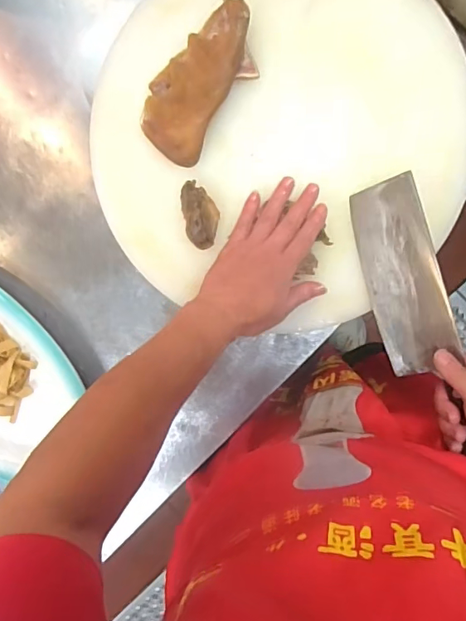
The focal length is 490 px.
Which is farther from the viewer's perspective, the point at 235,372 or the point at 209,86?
the point at 235,372

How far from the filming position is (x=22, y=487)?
0.34 m

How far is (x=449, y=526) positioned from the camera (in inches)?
12.04

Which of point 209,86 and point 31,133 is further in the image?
point 31,133

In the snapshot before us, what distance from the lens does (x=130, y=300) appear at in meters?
0.62

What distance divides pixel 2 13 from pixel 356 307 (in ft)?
1.86

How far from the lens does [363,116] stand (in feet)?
1.71

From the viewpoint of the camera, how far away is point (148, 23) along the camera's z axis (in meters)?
0.53

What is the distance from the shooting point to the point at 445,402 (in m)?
0.49

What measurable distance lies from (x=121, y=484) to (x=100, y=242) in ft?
1.10

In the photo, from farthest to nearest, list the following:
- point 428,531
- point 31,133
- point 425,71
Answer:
point 31,133, point 425,71, point 428,531

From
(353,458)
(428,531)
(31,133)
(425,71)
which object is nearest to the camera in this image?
(428,531)

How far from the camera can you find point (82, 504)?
1.140ft

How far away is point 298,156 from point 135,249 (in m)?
0.21

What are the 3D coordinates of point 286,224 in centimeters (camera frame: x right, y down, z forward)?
(5.7, -9.1, 52.1)

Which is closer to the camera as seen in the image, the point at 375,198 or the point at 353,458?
the point at 353,458

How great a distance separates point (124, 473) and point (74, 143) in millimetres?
421

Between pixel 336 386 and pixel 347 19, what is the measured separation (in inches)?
16.62

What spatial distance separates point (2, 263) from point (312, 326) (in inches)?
16.00

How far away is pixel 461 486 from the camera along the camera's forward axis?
38.2 centimetres

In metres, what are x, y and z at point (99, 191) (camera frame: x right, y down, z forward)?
(-0.153, -0.136, 0.565)

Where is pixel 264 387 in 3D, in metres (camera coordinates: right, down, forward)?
(0.040, 0.100, 0.623)

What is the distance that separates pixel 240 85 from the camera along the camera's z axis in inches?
21.29
